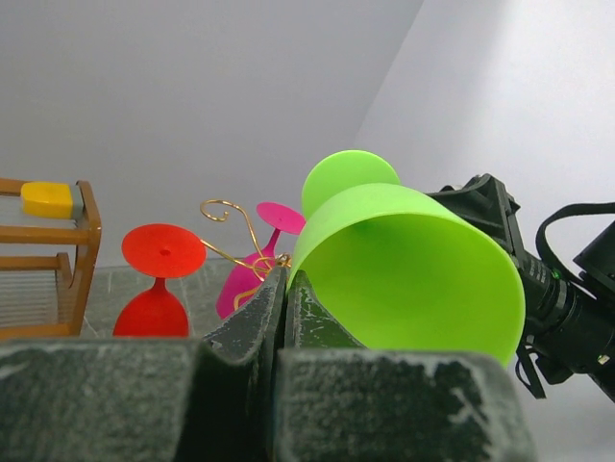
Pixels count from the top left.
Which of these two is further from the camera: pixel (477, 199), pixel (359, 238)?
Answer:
Pixel (477, 199)
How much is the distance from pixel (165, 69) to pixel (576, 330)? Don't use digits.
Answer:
Twenty-six inches
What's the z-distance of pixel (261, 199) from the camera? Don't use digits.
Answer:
Thirty-seven inches
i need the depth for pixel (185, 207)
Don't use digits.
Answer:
Thirty-two inches
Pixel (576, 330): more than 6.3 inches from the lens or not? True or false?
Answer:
True
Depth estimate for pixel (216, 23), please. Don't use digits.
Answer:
Twenty-five inches
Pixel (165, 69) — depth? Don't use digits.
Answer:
Twenty-five inches
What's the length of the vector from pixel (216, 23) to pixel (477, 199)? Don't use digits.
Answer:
Twenty-two inches
